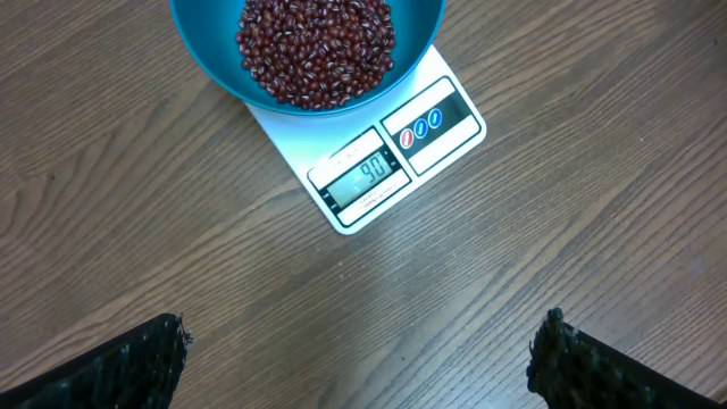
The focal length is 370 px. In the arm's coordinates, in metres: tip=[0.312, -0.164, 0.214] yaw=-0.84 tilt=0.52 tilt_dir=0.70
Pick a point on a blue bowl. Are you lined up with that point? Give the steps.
Blue bowl: at (206, 35)
Going straight down, the gripper lands at: (358, 261)
Error right in the image: about -0.103 m
Error up in the image: about 0.154 m
Image right, in the arm's axes = (cos(yaw), sin(yaw)) = (cos(-0.84), sin(-0.84)) = (0.667, -0.745)
Image up, in the arm's axes = (-sin(yaw), cos(yaw)) = (0.745, 0.667)
Move = error right * image right + error up * image up = -0.103 * (0.667, -0.745) + 0.154 * (0.745, 0.667) = (0.046, 0.179) m
Goal = tip + move = (0.312, -0.164) + (0.046, 0.179) = (0.358, 0.015) m
Distance to move = sqrt(0.046^2 + 0.179^2) = 0.185 m
Lined up (within 0.02 m)? 0.185 >= 0.02, so no
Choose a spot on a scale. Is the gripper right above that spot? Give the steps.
Scale: at (437, 114)
Going straight down, the gripper lands at: (358, 261)
Error right in the image: about 0.064 m
Error up in the image: about 0.122 m
Image right, in the arm's axes = (cos(yaw), sin(yaw)) = (cos(-0.84), sin(-0.84)) = (0.667, -0.745)
Image up, in the arm's axes = (-sin(yaw), cos(yaw)) = (0.745, 0.667)
Move = error right * image right + error up * image up = 0.064 * (0.667, -0.745) + 0.122 * (0.745, 0.667) = (0.134, 0.034) m
Goal = tip + move = (0.312, -0.164) + (0.134, 0.034) = (0.446, -0.130) m
Distance to move = sqrt(0.134^2 + 0.034^2) = 0.138 m
Lined up (within 0.02 m)? 0.138 >= 0.02, so no
